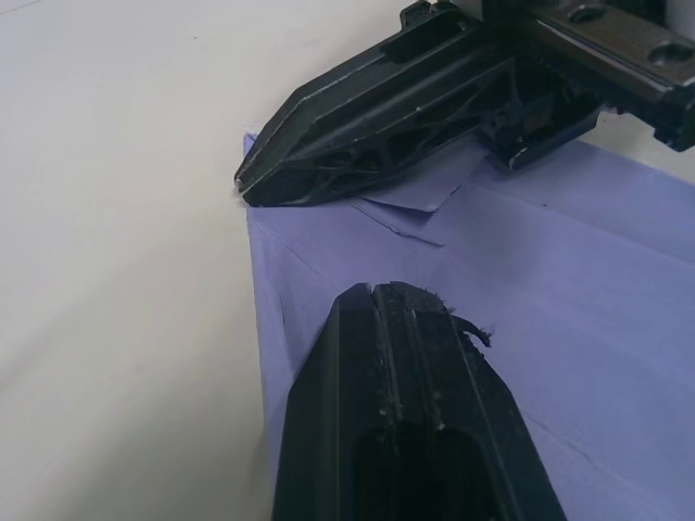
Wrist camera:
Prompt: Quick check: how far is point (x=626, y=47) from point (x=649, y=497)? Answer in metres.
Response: About 0.081 metres

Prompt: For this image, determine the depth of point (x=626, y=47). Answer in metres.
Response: About 0.078 metres

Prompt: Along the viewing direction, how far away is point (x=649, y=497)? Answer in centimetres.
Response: About 7.4 centimetres

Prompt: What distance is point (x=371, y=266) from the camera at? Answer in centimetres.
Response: About 10.5 centimetres

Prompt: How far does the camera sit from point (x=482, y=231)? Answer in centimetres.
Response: About 11.1 centimetres

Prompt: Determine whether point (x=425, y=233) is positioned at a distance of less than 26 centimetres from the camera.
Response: Yes

